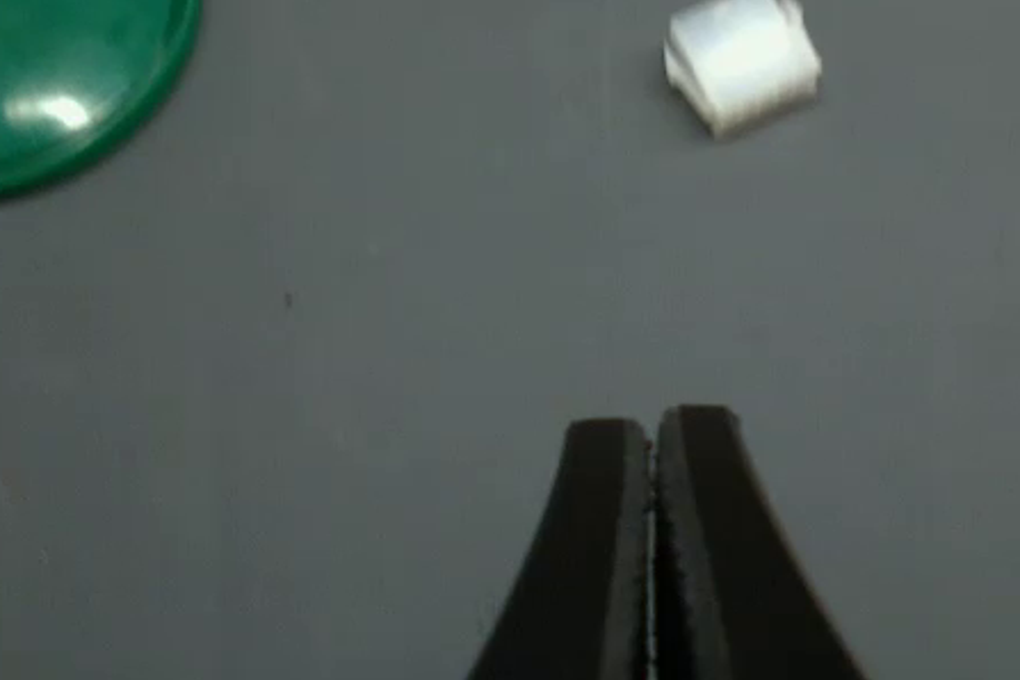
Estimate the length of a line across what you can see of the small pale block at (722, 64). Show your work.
Actual span: about 3.1 cm
Opposite edges: (673, 86), (807, 28)
Apparent span = sqrt((807 - 673)^2 + (86 - 28)^2) = 146 px
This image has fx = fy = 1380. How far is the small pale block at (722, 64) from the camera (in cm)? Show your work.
Distance from the camera = focal length * actual span / apparent span = 1380 * 3.1 / 146 = 29.3 cm
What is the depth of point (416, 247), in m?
0.287
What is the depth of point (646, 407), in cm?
27.2
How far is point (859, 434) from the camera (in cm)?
26.8
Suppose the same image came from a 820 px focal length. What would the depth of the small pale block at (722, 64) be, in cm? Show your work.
Distance from the camera = focal length * actual span / apparent span = 820 * 3.1 / 146 = 17.4 cm
